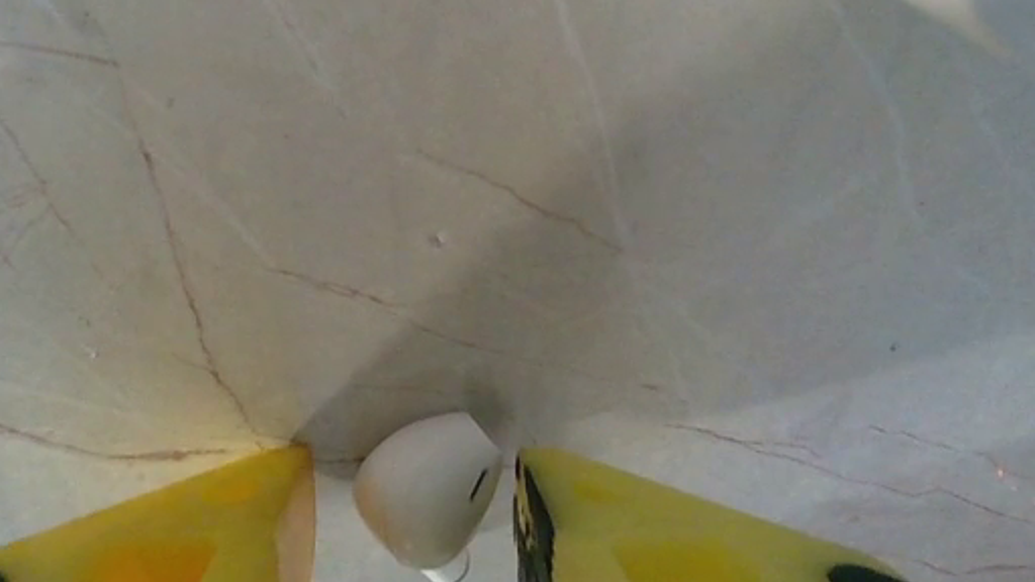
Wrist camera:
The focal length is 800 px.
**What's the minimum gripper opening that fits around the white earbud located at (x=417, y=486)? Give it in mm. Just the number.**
14

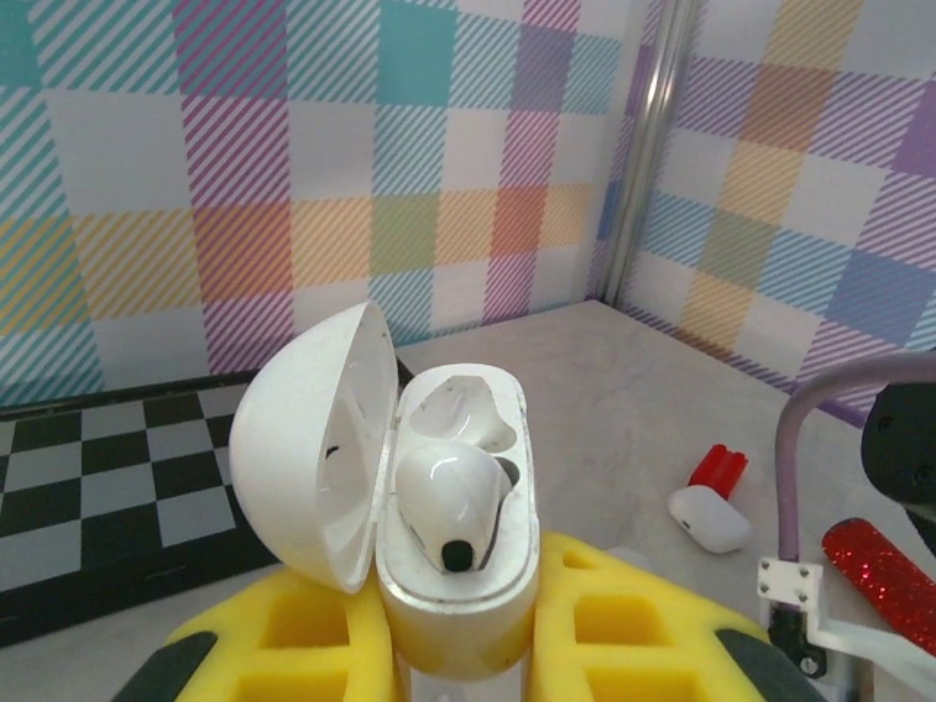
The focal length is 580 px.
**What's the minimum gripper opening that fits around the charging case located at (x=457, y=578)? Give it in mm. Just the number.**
42

